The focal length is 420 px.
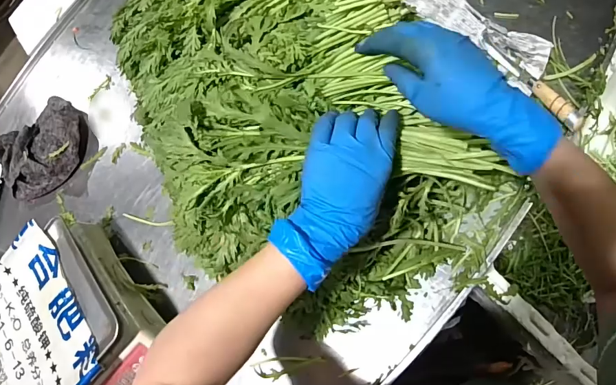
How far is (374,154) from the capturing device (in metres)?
0.36

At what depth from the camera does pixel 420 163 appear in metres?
0.39

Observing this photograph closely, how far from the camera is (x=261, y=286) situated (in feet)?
1.07

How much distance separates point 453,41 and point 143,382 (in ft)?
1.15

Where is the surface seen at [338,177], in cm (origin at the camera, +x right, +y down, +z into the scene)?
(2.6, -1.3, 35.5)

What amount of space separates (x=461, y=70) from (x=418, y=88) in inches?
1.46

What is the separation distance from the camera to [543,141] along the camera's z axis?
0.27m

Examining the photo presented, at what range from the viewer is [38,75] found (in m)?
0.91

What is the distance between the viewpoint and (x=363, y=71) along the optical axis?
435mm

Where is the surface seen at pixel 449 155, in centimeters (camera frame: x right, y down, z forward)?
(13.7, -3.5, 38.9)

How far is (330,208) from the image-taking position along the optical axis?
0.36 metres

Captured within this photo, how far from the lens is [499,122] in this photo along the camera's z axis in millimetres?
273

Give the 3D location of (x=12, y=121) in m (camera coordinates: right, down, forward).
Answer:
(-0.734, -0.176, 0.853)

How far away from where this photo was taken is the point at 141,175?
0.69m
